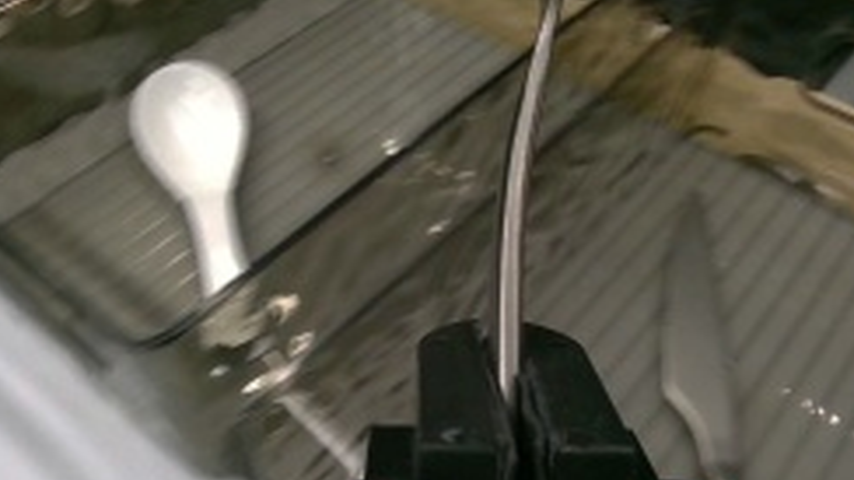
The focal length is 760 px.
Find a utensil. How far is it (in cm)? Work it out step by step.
Location: (698, 352)
Endpoints: (664, 354), (727, 345)
Apparent size = sqrt((727 - 664)^2 + (354 - 345)^2) = 64 px
Actual size: about 2.2 cm
Distance from the camera = focal length * actual size / apparent size = 760 * 2.2 / 64 = 26.1 cm
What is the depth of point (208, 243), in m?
0.270
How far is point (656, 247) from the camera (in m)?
0.287
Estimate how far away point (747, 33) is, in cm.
29.7
